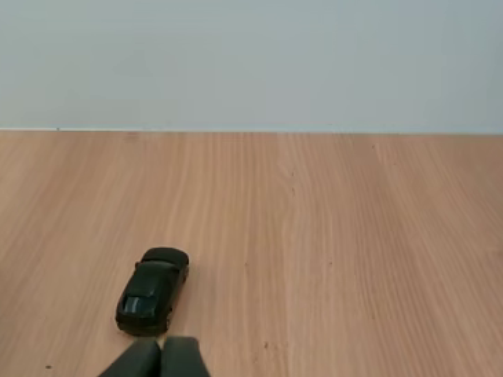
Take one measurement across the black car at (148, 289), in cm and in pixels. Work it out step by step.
True size ≈ 2.8 cm
Opposite edges: (129, 282), (175, 299)
Size in the image = sqrt((175 - 129)^2 + (299 - 282)^2) = 49 px
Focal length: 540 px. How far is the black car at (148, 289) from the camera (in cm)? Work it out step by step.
Distance from the camera = focal length * true size / size in the image = 540 * 2.8 / 49 = 30.9 cm
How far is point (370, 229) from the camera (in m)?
0.362
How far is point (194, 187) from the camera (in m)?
0.409
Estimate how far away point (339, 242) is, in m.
0.352
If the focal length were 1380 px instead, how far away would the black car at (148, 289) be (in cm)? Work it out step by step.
Distance from the camera = focal length * true size / size in the image = 1380 * 2.8 / 49 = 78.9 cm
